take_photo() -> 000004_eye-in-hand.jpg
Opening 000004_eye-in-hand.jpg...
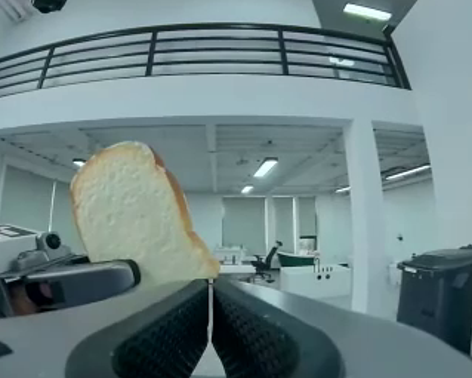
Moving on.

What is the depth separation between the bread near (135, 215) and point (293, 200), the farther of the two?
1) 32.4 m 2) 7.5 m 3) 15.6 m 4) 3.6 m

2

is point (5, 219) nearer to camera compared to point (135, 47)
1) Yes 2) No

2

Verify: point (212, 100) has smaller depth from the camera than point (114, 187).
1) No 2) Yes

1

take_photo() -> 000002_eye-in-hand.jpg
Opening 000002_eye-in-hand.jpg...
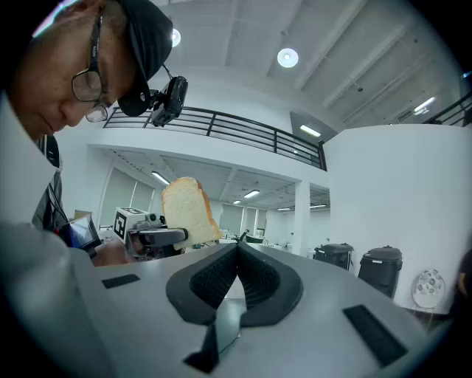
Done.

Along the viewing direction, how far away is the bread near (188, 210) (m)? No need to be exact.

0.2 m

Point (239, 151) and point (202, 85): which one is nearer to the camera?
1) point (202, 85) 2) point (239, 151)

2

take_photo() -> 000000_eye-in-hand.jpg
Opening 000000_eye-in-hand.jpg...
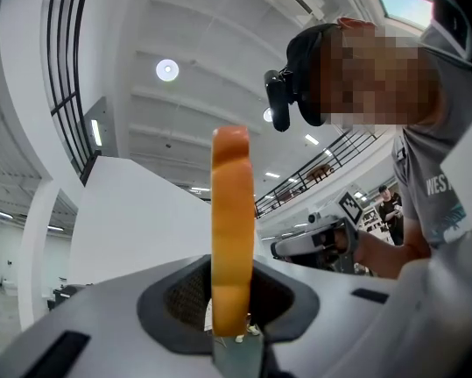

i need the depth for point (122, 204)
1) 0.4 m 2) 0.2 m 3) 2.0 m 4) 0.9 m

3

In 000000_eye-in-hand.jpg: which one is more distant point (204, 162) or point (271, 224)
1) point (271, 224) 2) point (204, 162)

2

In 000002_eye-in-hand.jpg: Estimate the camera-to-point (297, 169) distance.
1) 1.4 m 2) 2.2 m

2

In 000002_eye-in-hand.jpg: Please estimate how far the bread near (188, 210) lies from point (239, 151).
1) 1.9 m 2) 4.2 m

1

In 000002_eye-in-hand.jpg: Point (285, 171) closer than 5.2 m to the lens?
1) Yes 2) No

1

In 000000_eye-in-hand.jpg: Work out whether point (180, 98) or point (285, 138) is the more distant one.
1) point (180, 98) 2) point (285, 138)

2

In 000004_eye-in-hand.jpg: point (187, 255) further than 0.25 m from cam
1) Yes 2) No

2

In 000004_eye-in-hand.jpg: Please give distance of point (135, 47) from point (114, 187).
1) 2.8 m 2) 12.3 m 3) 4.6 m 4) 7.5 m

1

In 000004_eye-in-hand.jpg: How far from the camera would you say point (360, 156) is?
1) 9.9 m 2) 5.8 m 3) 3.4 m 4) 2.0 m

4

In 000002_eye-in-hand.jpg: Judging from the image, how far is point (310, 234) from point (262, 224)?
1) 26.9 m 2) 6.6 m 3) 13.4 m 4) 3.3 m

4

